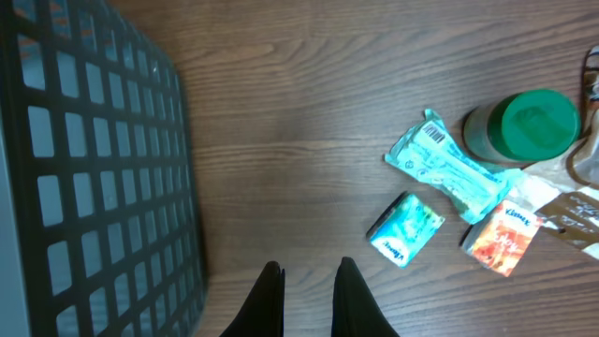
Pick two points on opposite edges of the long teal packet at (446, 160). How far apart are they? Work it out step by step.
Real size ≈ 12.4 cm
Edge pixels: (407, 131), (500, 200)
Size in the image = √((500 - 407)² + (200 - 131)²) = 116 px
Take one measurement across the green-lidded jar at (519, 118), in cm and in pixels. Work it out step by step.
Real size ≈ 6.1 cm
Edge pixels: (516, 95), (527, 161)
Size in the image = √((527 - 516)² + (161 - 95)²) = 67 px
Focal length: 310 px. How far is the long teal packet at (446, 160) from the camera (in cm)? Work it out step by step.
Distance from the camera = focal length · real size / size in the image = 310 · 12.4 / 116 = 33.1 cm
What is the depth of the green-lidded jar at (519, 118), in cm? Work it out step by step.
Distance from the camera = focal length · real size / size in the image = 310 · 6.1 / 67 = 28.2 cm
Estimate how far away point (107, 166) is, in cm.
20.1
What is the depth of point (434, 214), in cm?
34.1
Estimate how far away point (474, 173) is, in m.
0.324
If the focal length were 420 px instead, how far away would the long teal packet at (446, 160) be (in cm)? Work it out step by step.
Distance from the camera = focal length · real size / size in the image = 420 · 12.4 / 116 = 44.9 cm
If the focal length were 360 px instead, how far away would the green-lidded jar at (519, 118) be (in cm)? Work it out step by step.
Distance from the camera = focal length · real size / size in the image = 360 · 6.1 / 67 = 32.8 cm
